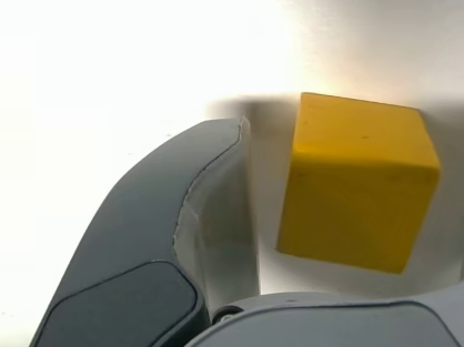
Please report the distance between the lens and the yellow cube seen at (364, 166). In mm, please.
Roughly 113 mm.

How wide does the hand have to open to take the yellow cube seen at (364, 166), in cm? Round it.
Close to 4 cm.

